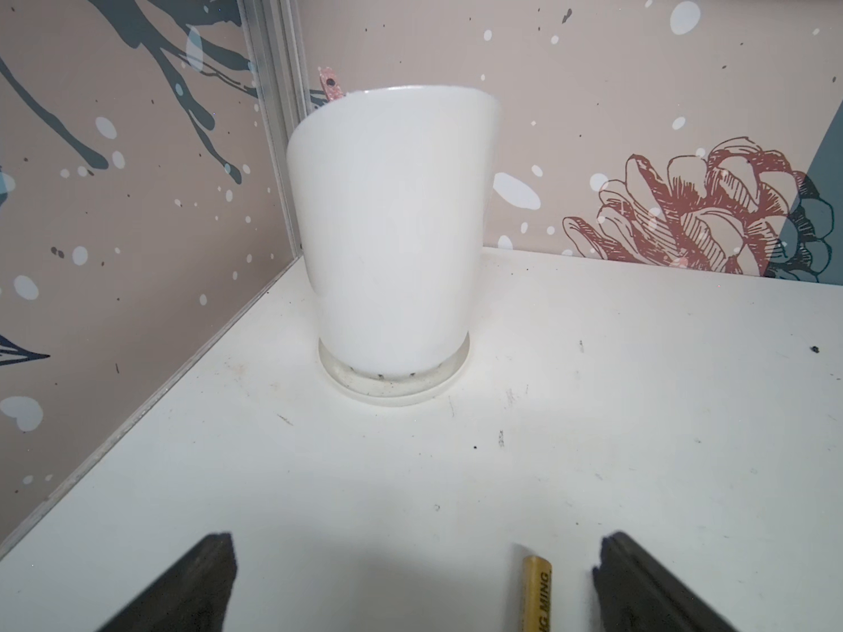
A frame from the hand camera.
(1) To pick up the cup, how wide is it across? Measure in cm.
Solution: 10.9cm
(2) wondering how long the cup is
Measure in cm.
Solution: 17.6cm
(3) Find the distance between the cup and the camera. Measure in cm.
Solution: 20.2cm
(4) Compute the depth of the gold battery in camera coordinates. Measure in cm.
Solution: 16.1cm
